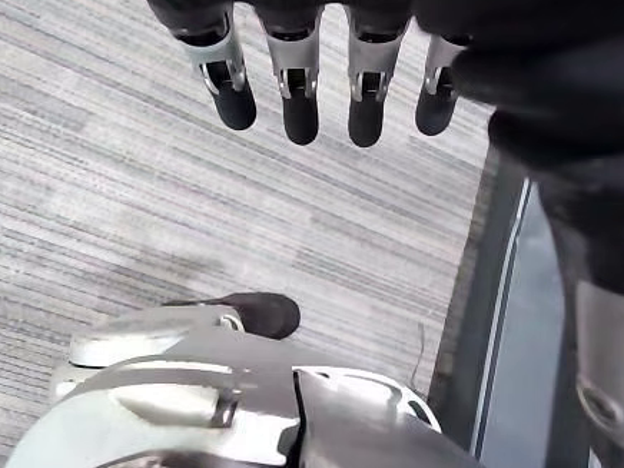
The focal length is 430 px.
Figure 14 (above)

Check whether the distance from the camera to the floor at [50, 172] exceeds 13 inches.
yep

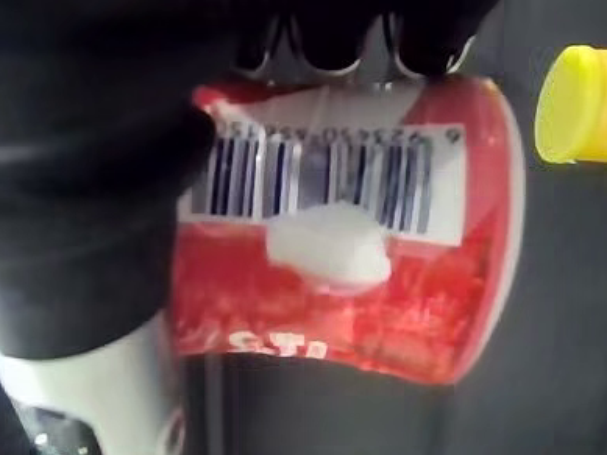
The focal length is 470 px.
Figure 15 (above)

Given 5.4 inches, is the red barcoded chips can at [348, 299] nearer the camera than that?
yep

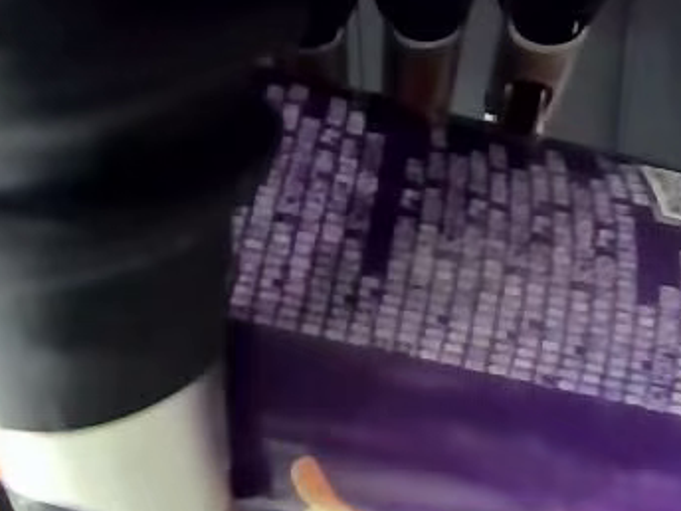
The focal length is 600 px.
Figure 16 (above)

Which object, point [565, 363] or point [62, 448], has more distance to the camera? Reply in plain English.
Comparing how far point [565, 363] and point [62, 448] are from the camera, the farther is point [565, 363].

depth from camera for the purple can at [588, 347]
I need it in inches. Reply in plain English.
As far as I can tell, the purple can at [588, 347] is 3.4 inches from the camera.

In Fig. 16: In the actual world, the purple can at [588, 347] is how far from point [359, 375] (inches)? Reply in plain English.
Between the purple can at [588, 347] and point [359, 375], the distance is 1.3 inches.

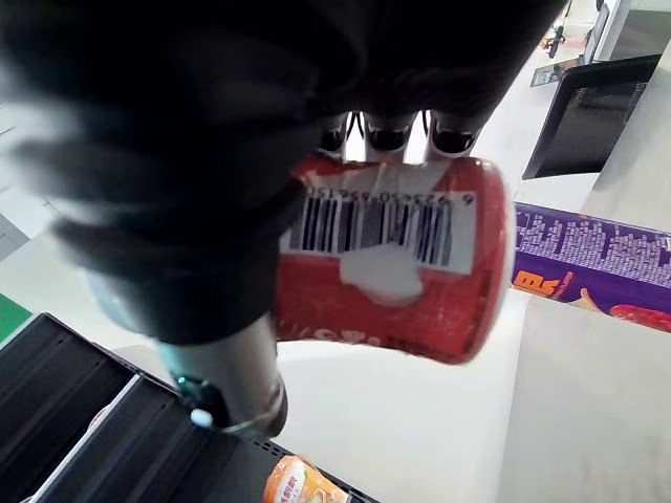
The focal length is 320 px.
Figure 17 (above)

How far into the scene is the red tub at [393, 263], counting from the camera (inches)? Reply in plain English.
The red tub at [393, 263] appears at a camera distance of 3.3 inches.

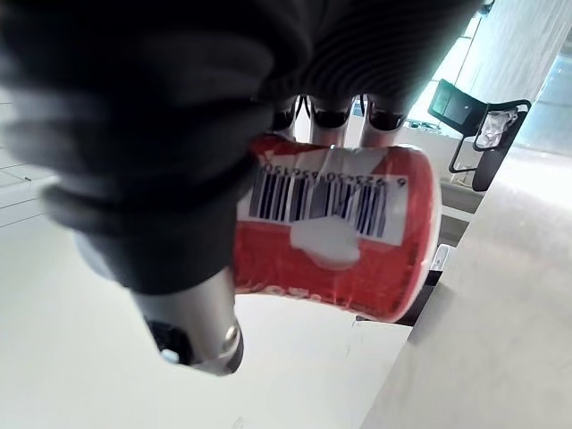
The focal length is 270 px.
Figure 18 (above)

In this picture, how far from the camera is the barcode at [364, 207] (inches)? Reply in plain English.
Along the camera's viewing axis, the barcode at [364, 207] is 3.4 inches out.

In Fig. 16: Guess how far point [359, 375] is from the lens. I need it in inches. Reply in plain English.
In camera coordinates, point [359, 375] has a depth of 3.2 inches.

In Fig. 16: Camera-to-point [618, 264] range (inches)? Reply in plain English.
The camera's distance to point [618, 264] comes out to 3.6 inches.

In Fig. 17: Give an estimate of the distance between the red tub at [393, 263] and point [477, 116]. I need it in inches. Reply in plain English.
The red tub at [393, 263] and point [477, 116] are 1.8 inches apart.

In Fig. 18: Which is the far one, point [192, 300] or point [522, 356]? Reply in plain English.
Comparing how far point [192, 300] and point [522, 356] are from the camera, the farther is point [522, 356].

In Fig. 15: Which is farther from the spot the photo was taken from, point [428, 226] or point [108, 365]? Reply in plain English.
Given point [428, 226] and point [108, 365], the farther one from the lens is point [428, 226].

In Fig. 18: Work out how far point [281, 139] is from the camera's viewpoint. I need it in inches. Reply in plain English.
Along the camera's viewing axis, point [281, 139] is 4.0 inches out.

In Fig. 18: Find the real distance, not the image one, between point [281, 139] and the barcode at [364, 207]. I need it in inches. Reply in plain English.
Point [281, 139] and the barcode at [364, 207] sit about 1.6 inches from each other.

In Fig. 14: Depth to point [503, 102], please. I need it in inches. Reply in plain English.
Looking through the camera, point [503, 102] is about 2.6 inches away.

